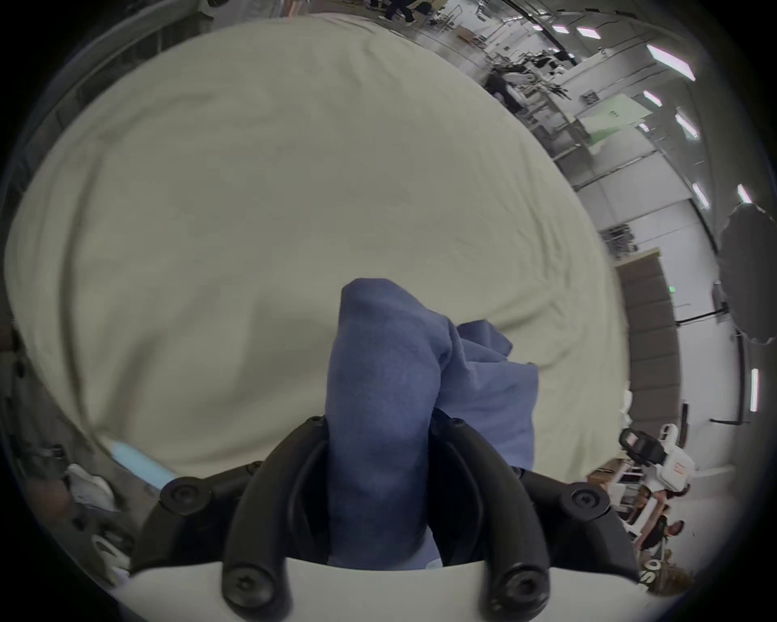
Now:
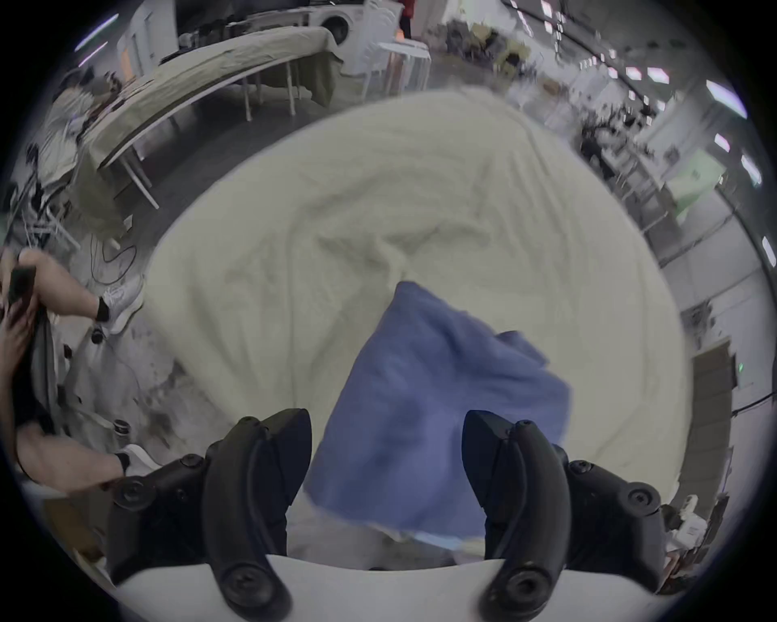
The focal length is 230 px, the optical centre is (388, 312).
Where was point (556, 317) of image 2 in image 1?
[290, 138]
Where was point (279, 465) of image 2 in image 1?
on the gripper
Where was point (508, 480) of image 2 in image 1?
on the gripper
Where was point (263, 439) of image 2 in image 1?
on the gripper
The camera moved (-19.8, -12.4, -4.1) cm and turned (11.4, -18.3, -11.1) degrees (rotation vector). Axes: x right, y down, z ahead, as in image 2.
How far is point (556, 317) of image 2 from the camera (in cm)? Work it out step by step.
Match in image 1: (290, 138)
Lens distortion: too large to triangulate
Estimated depth ~ 22.3 cm
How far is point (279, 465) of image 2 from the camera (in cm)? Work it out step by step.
Match in image 1: it moves with the camera, so can't triangulate
Estimated depth ~ 6.6 cm
